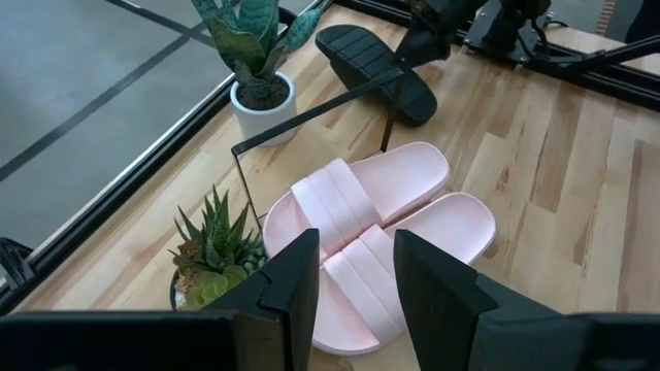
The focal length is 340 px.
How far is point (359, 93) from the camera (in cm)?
35.7
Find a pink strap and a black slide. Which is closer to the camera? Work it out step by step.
Pink strap: pixel (386, 330), depth ≈ 31.8 cm
Black slide: pixel (358, 53), depth ≈ 54.1 cm
Depths: 31.8 < 54.1
Closer to the camera: pink strap
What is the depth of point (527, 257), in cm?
44.7
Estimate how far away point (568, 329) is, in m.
0.037
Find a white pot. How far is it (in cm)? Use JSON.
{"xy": [258, 122], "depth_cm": 48.4}
